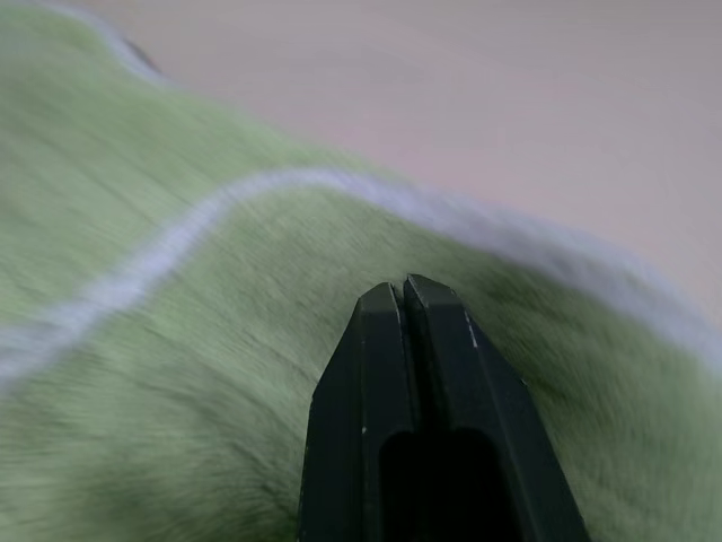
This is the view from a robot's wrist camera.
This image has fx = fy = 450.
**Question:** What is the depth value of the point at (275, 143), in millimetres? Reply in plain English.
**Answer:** Relative to the camera, the point at (275, 143) sits at a depth of 122 millimetres.

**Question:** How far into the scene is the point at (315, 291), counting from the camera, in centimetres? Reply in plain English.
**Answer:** From the viewpoint of this photo, the point at (315, 291) is 10.2 centimetres away.

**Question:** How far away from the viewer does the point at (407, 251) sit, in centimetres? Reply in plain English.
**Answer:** The depth of the point at (407, 251) is 10.2 centimetres.

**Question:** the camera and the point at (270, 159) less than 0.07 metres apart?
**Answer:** no

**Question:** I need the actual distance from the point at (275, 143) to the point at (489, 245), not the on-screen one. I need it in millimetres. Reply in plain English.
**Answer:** In the real scene, the point at (275, 143) and the point at (489, 245) are separated by 63 millimetres, point to point.

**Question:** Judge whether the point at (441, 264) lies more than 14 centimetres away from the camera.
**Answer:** no

